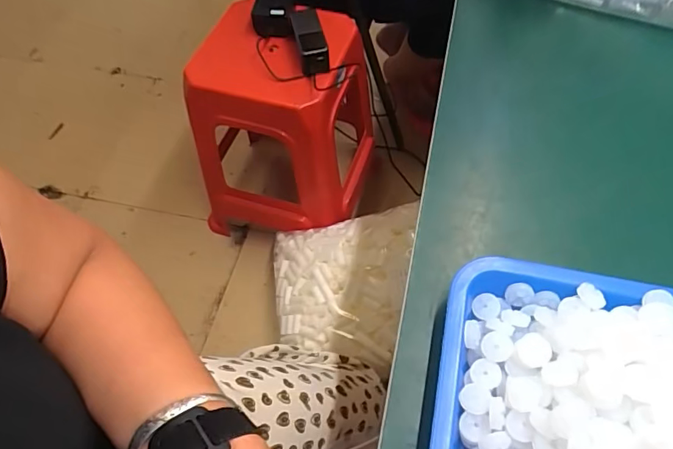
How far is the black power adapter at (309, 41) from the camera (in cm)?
93.5
